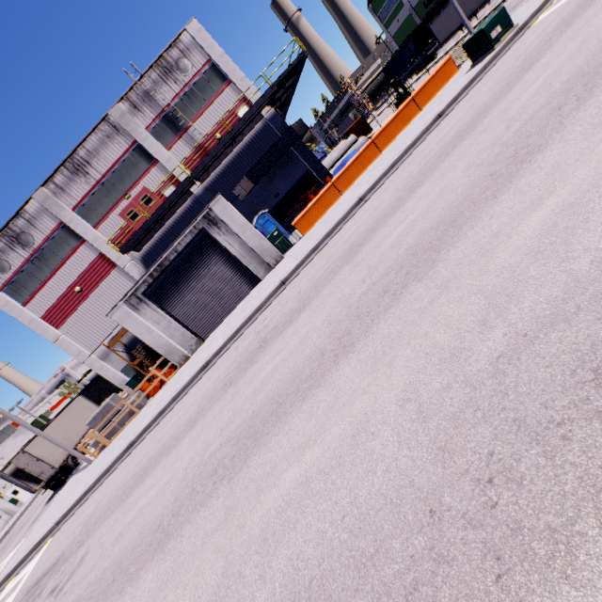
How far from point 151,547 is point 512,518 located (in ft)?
21.8

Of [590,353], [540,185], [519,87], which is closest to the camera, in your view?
[590,353]

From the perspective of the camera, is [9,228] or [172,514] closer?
[172,514]

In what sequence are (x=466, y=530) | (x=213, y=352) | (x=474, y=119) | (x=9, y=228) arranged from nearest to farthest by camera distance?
(x=466, y=530) < (x=474, y=119) < (x=213, y=352) < (x=9, y=228)

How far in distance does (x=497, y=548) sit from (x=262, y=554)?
9.14ft

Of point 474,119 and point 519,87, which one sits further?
point 474,119

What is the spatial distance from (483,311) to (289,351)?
4825 millimetres

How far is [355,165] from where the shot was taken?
17.3 m

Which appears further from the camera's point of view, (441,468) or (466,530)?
(441,468)

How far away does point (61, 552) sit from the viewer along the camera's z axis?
10453 millimetres

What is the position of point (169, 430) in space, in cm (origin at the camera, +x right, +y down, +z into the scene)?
(-480, 473, 1100)

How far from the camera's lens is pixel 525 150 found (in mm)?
5781

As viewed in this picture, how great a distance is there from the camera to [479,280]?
13.8 ft

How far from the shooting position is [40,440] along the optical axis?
2234 centimetres

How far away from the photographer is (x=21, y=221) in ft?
71.1

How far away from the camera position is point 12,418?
1661 centimetres

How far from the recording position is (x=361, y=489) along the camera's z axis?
10.8 ft

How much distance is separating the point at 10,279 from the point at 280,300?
23.0m

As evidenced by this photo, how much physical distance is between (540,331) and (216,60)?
2711 cm

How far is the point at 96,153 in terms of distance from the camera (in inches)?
854

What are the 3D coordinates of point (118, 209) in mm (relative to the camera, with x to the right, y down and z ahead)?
(-13761, -6898, 22641)

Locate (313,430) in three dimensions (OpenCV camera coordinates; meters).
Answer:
(0.20, 2.00, 4.66)

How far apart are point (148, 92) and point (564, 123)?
25.4 meters
